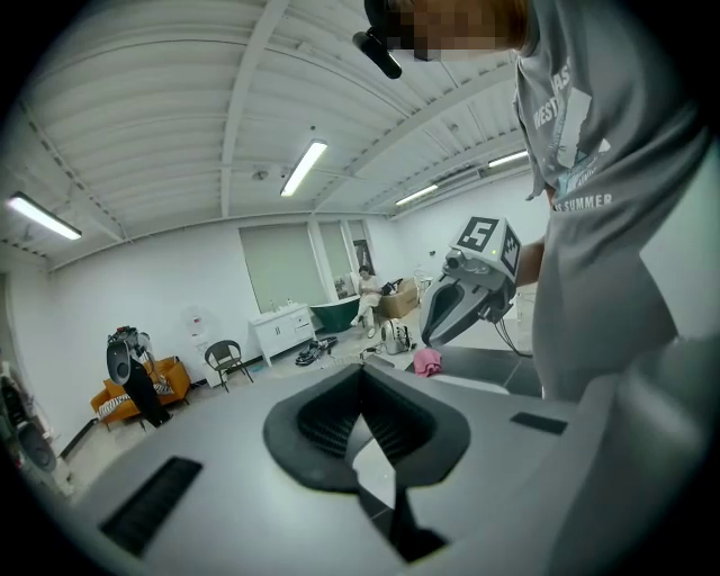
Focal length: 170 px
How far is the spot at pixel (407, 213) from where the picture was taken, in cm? Roughly 490.6 centimeters from the viewpoint.
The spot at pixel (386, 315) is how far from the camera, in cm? Depth: 349.8 centimeters.
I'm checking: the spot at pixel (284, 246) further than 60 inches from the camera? Yes.
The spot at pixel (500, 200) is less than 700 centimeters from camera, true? Yes.
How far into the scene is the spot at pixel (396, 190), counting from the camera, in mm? About 3780 millimeters.
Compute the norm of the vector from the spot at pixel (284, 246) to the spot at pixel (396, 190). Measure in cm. It's about 294.0 centimeters.
